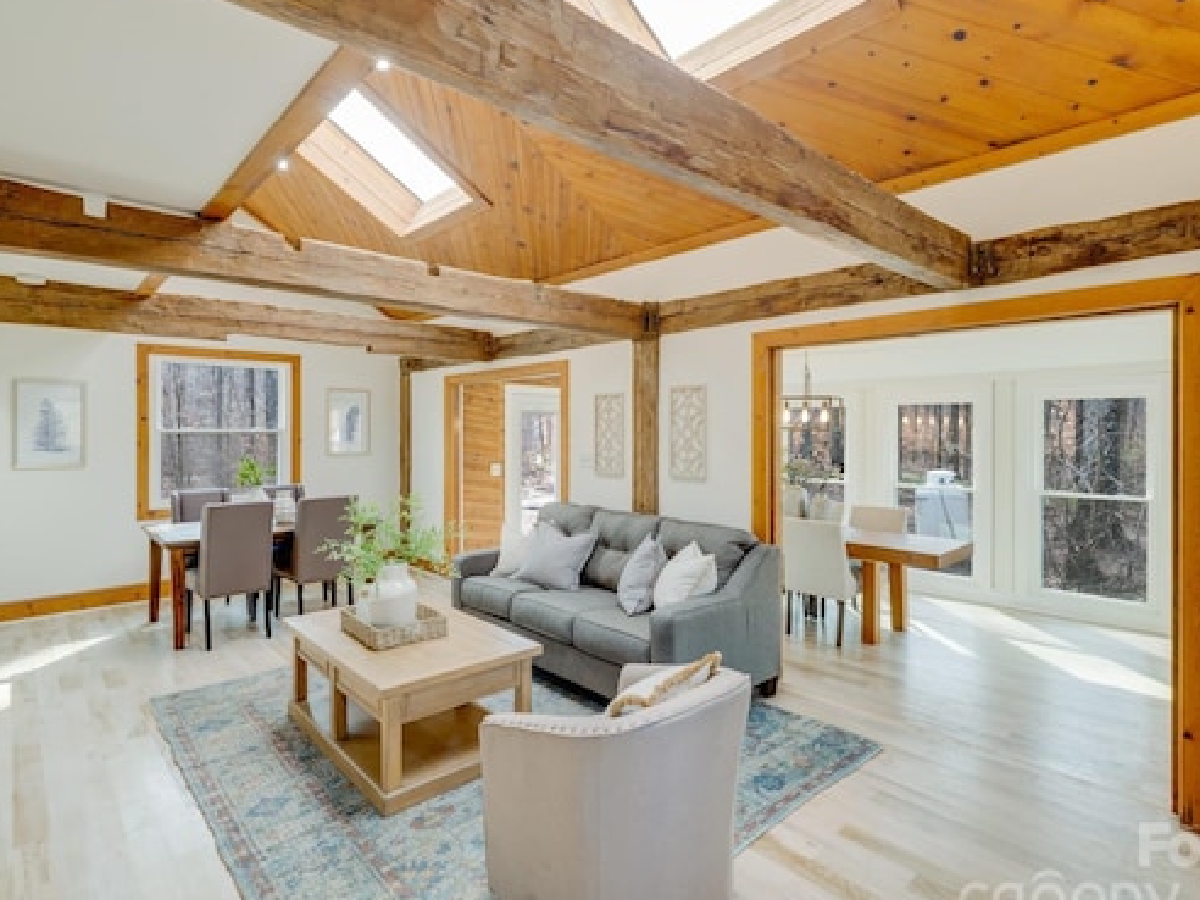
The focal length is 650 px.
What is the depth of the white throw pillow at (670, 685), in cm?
187.7
